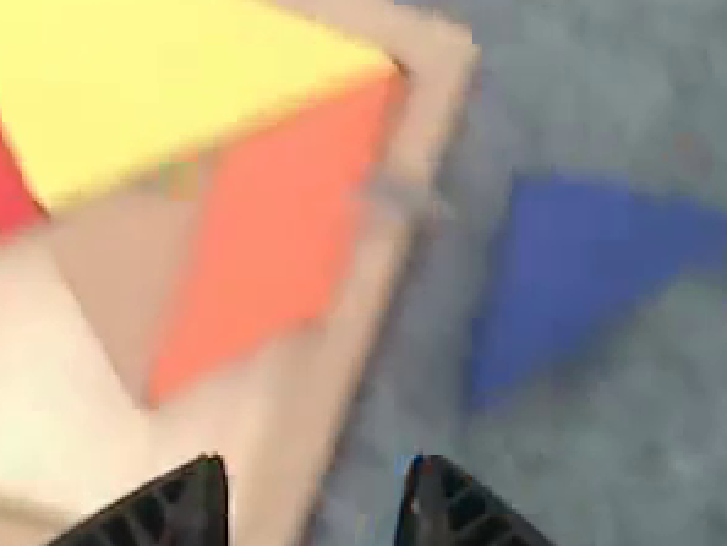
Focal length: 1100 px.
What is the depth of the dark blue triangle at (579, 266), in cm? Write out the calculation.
True span ≈ 3.5 cm
Endpoints: (524, 173), (612, 323)
Span in the image = √((612 - 524)² + (323 - 173)²) = 174 px
Depth = focal length · true span / span in the image = 1100 · 3.5 / 174 = 22.1 cm
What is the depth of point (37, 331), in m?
0.209
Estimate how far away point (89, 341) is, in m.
0.210
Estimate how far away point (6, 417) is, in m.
0.207
